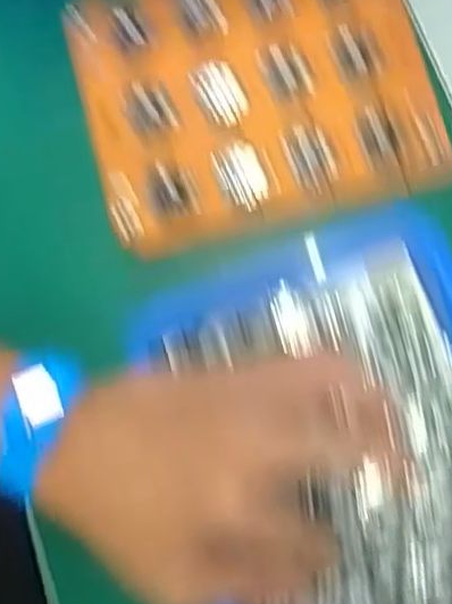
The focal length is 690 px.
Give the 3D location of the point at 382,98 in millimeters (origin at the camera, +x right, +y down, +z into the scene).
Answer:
(86, -112, 373)

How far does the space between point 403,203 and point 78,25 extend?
206mm

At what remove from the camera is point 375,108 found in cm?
37.2

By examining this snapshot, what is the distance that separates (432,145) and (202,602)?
0.821 ft

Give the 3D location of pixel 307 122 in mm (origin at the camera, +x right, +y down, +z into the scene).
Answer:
(45, -100, 378)

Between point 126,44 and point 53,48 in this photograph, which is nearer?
point 126,44

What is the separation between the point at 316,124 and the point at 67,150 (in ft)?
2.572

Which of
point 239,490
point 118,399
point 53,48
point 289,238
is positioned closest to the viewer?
point 239,490

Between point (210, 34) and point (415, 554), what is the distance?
0.298 meters

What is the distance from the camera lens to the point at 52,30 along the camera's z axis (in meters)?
0.972

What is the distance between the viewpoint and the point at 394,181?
36.9 centimetres

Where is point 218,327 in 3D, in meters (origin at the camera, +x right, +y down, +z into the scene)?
(-0.004, 0.013, 0.372)

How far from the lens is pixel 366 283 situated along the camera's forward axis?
0.361 metres

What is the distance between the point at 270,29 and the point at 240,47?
2.0 centimetres

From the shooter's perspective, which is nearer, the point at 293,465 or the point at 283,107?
the point at 293,465

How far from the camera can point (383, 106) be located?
0.373 m

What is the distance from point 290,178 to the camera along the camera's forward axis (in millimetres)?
375

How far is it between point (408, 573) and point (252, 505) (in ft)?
0.337

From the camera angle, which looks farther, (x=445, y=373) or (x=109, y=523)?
(x=445, y=373)

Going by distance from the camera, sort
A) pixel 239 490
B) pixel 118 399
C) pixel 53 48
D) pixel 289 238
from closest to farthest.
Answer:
1. pixel 239 490
2. pixel 118 399
3. pixel 289 238
4. pixel 53 48

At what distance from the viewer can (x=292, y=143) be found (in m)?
0.378

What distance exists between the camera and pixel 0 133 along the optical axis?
1060mm

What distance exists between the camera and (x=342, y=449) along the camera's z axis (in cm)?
30.5
